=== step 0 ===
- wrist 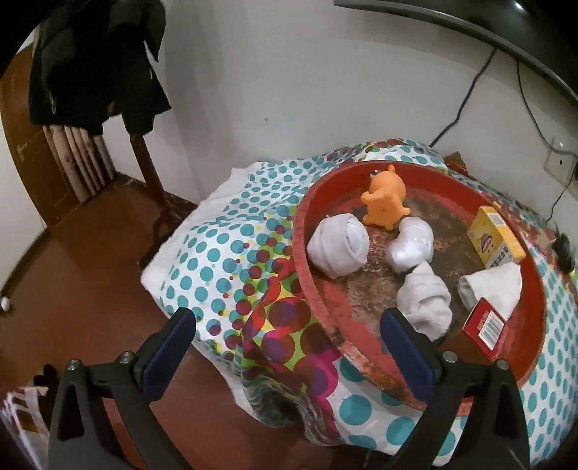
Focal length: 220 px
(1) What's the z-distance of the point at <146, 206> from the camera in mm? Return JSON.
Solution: {"value_mm": 1316}
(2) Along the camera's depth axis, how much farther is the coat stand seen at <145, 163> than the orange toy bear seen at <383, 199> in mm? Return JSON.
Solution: {"value_mm": 468}
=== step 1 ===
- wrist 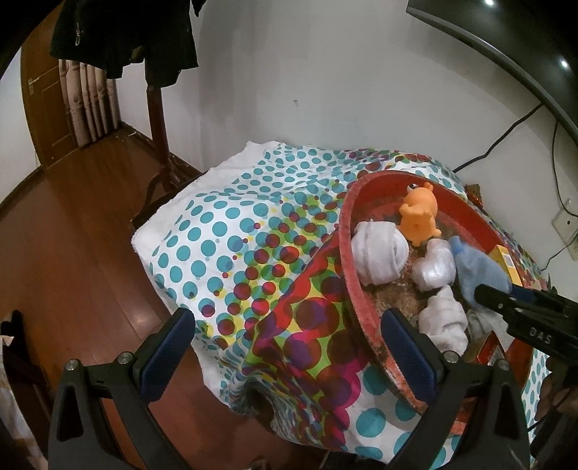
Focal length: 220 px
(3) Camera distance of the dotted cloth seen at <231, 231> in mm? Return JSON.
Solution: {"value_mm": 334}
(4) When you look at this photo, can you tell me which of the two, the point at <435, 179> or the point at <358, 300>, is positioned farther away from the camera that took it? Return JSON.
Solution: {"value": "point at <435, 179>"}
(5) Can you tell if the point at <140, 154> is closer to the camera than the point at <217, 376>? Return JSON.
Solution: {"value": false}
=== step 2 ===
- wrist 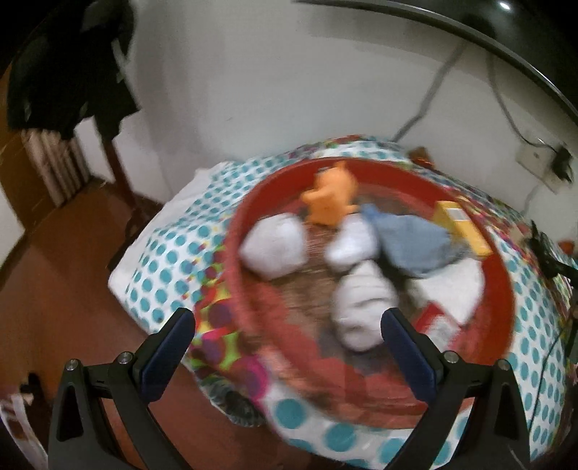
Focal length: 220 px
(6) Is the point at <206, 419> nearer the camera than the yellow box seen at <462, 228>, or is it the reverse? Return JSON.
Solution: {"value": "yellow box seen at <462, 228>"}
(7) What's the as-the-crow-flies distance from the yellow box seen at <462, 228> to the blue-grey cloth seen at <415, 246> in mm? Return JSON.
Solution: {"value_mm": 83}
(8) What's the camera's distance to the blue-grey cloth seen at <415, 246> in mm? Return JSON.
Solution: {"value_mm": 175}
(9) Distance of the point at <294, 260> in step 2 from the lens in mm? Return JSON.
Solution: {"value_mm": 183}
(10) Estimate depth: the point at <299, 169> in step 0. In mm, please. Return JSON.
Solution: {"value_mm": 565}
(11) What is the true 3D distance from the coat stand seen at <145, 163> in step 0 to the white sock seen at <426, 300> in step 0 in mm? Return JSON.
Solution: {"value_mm": 920}
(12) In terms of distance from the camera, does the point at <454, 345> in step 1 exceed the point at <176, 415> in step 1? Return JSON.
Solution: {"value": false}
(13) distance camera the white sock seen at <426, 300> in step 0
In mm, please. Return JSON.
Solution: {"value_mm": 145}
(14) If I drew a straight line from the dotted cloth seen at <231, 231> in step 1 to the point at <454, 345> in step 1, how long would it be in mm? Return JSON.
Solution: {"value_mm": 318}
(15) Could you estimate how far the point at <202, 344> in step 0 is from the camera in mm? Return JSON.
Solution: {"value_mm": 318}
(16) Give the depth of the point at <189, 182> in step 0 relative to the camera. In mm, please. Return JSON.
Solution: {"value_mm": 1004}
